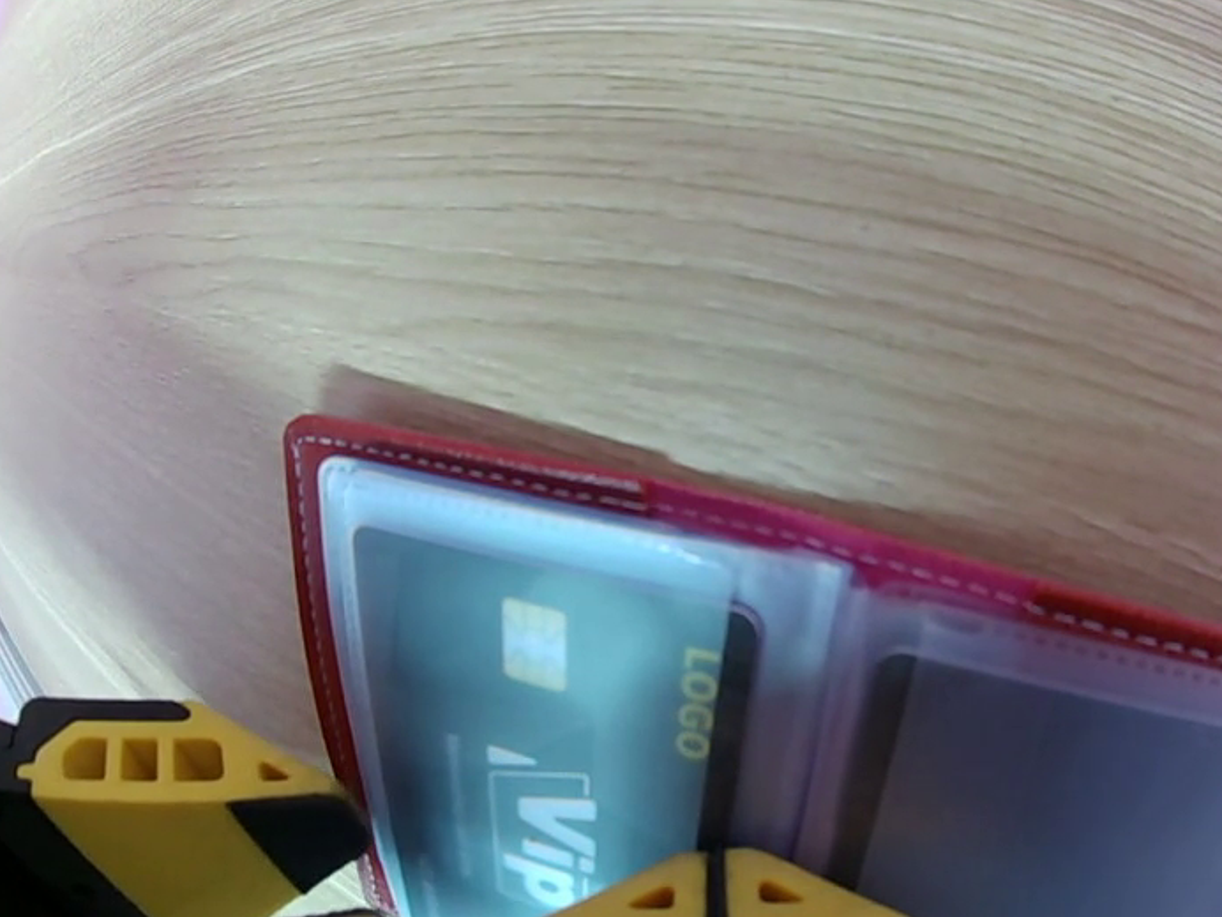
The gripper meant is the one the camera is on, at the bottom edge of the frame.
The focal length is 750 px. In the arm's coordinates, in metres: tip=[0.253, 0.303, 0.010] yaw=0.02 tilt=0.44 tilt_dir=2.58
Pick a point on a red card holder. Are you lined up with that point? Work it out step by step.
Red card holder: pixel (1083, 629)
Going straight down, the gripper lands at: (744, 856)
Offset right in the picture ~ 0.037 m
Offset up in the picture ~ 0.041 m
Picture right, in the arm's axes = (cos(yaw), sin(yaw)) = (cos(0.02), sin(0.02)) = (1.000, 0.020)
Picture up, in the arm's axes = (-sin(yaw), cos(yaw)) = (-0.020, 1.000)
Move = offset right * picture right + offset up * picture up = 0.037 * (1.000, 0.020) + 0.041 * (-0.020, 1.000) = (0.036, 0.042) m
New position = tip + move = (0.253, 0.303) + (0.036, 0.042) = (0.289, 0.345) m
Length of the move = sqrt(0.036**2 + 0.042**2) = 0.055 m
Lined up (within 0.02 m)? 0.055 >= 0.02, so no
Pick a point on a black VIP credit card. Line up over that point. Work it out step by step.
Black VIP credit card: pixel (562, 707)
Going straight down, the gripper lands at: (744, 856)
Offset right in the picture ~ -0.020 m
Offset up in the picture ~ 0.025 m
Picture right, in the arm's axes = (cos(yaw), sin(yaw)) = (cos(0.02), sin(0.02)) = (1.000, 0.020)
Picture up, in the arm's axes = (-sin(yaw), cos(yaw)) = (-0.020, 1.000)
Move = offset right * picture right + offset up * picture up = -0.020 * (1.000, 0.020) + 0.025 * (-0.020, 1.000) = (-0.021, 0.025) m
New position = tip + move = (0.253, 0.303) + (-0.021, 0.025) = (0.232, 0.328) m
Length of the move = sqrt((-0.021)**2 + 0.025**2) = 0.033 m
Already lined up (within 0.02 m)? 0.033 >= 0.02, so no
